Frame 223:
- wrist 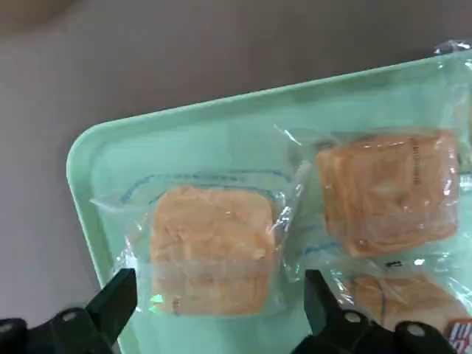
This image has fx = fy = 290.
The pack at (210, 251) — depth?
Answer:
approx. 17.2 centimeters
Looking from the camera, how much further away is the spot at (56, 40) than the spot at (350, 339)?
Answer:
approx. 10.7 centimeters
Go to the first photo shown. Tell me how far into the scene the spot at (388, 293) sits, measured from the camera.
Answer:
approx. 19.8 centimeters
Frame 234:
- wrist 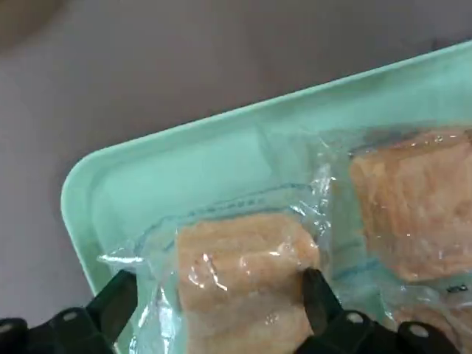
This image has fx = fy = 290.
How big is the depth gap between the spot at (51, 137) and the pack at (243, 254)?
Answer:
approx. 3.5 centimeters
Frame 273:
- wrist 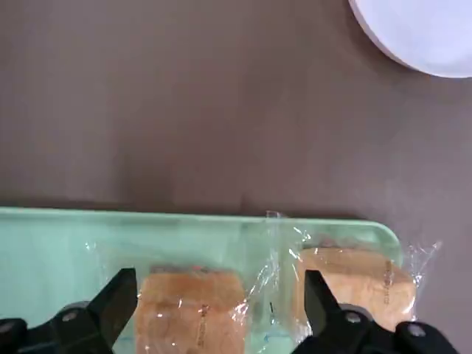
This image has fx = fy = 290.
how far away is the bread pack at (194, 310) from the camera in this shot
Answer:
approx. 17.6 centimeters
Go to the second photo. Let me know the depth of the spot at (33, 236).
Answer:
approx. 18.0 centimeters
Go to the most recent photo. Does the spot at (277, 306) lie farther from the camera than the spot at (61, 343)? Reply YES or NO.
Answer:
YES
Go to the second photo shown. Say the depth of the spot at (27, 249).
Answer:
approx. 18.1 centimeters
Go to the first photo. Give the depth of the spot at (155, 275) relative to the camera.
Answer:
approx. 17.8 centimeters
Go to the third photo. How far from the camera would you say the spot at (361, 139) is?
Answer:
approx. 22.7 centimeters
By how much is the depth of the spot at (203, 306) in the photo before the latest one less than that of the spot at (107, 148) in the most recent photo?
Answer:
6.5 centimeters
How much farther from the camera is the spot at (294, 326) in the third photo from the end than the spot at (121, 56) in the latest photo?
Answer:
3.5 centimeters
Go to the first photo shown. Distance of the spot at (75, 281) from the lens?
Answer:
approx. 21.9 centimeters
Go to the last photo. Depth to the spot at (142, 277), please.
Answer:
approx. 21.6 centimeters
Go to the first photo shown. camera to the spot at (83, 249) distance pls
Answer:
approx. 21.5 centimeters
